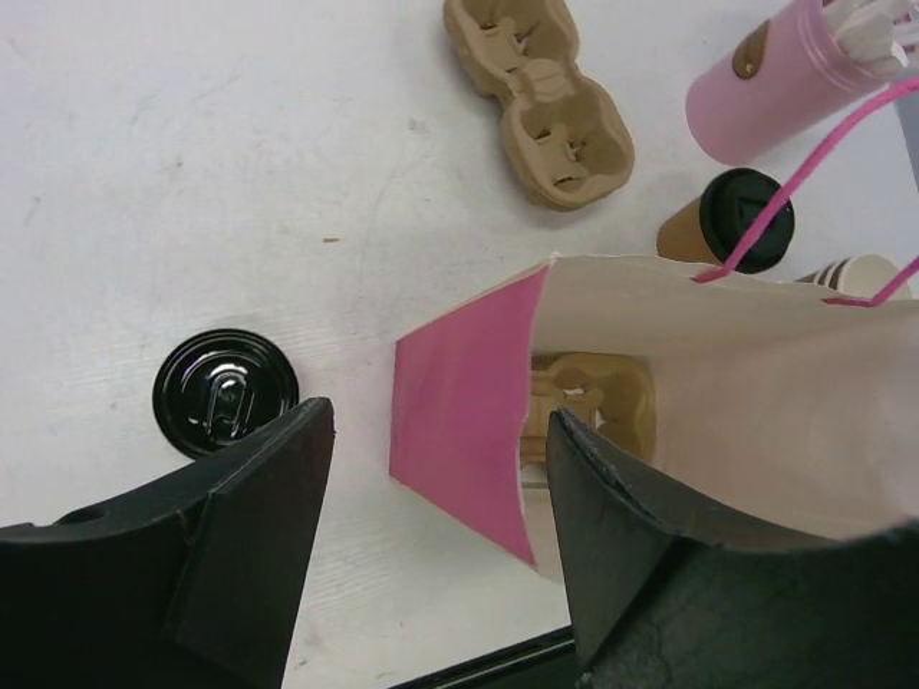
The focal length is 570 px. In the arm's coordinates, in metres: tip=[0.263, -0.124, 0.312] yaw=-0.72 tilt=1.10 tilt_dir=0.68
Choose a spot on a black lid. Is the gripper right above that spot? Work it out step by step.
Black lid: pixel (227, 381)
Spot straight below the gripper: (328, 440)
Gap right in the image ≈ -0.072 m
Gap up in the image ≈ 0.037 m
Image right, in the arm's axes = (cos(yaw), sin(yaw)) = (cos(-0.72), sin(-0.72)) = (0.752, -0.659)
Image up, in the arm's axes = (-sin(yaw), cos(yaw)) = (0.659, 0.752)
Move = gap right · image right + gap up · image up = -0.072 · (0.752, -0.659) + 0.037 · (0.659, 0.752) = (-0.030, 0.075) m
Target = tip + move = (0.263, -0.124) + (-0.030, 0.075) = (0.233, -0.049) m
Distance to move = √((-0.030)² + 0.075²) = 0.081 m
Lined up (within 0.02 m)? 0.081 ≥ 0.02, so no
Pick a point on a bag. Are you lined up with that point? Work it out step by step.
Bag: pixel (786, 386)
Spot straight below the gripper: (328, 440)
Gap right in the image ≈ 0.247 m
Gap up in the image ≈ 0.032 m
Image right, in the arm's axes = (cos(yaw), sin(yaw)) = (cos(-0.72), sin(-0.72)) = (0.752, -0.659)
Image up, in the arm's axes = (-sin(yaw), cos(yaw)) = (0.659, 0.752)
Move = gap right · image right + gap up · image up = 0.247 · (0.752, -0.659) + 0.032 · (0.659, 0.752) = (0.207, -0.139) m
Target = tip + move = (0.263, -0.124) + (0.207, -0.139) = (0.470, -0.263) m
Distance to move = √(0.207² + (-0.139)²) = 0.249 m
Lined up (within 0.02 m)? 0.249 ≥ 0.02, so no
